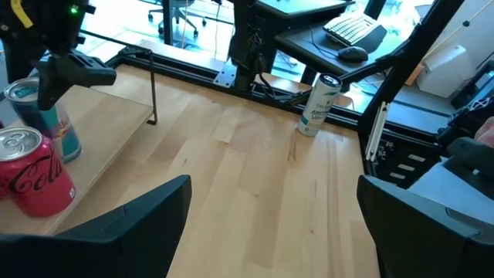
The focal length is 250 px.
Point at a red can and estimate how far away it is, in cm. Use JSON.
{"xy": [36, 184], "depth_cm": 29.7}
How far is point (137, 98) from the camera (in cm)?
63.4
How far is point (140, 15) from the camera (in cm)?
303.2
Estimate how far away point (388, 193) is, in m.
0.084
